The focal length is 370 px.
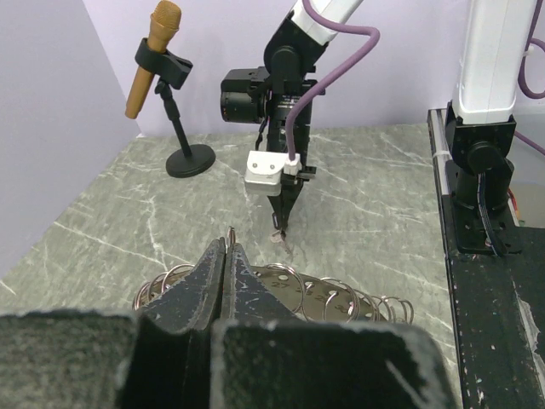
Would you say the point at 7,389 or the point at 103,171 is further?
the point at 103,171

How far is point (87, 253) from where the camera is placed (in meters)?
0.622

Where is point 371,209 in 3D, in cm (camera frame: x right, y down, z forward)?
(15.3, 0.7, 58.8)

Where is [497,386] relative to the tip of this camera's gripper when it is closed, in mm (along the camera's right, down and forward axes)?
(233, 156, 218)

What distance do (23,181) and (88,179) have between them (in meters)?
0.161

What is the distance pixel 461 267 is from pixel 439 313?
0.077 meters

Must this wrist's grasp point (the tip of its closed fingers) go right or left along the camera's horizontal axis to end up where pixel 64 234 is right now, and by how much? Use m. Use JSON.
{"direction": "left", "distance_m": 0.382}

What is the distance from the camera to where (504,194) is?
0.502 metres

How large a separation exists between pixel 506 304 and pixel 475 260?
6.6 centimetres

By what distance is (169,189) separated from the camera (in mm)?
731

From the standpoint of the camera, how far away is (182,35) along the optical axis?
0.781 m

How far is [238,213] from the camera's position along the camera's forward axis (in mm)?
634

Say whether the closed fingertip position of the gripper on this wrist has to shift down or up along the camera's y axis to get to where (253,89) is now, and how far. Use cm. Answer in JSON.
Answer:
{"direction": "up", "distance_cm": 16.7}

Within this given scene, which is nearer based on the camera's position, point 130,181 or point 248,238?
point 248,238

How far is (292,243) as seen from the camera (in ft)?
1.837

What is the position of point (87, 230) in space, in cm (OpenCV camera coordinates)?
(-35.2, 4.9, 67.1)

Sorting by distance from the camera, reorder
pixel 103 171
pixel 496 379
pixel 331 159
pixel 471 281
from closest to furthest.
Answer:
pixel 496 379
pixel 471 281
pixel 331 159
pixel 103 171

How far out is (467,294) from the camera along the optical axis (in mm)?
447

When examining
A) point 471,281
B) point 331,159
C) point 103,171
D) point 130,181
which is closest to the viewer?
point 471,281

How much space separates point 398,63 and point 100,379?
2.634ft

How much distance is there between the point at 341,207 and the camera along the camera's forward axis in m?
0.602

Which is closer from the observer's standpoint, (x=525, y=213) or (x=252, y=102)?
(x=252, y=102)

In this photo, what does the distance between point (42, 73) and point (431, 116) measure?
777mm

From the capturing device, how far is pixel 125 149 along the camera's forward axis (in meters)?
0.902

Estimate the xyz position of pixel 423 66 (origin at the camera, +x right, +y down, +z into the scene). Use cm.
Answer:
(28.8, -26.6, 72.8)

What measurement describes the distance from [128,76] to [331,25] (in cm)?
65.2

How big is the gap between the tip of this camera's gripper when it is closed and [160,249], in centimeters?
48.4
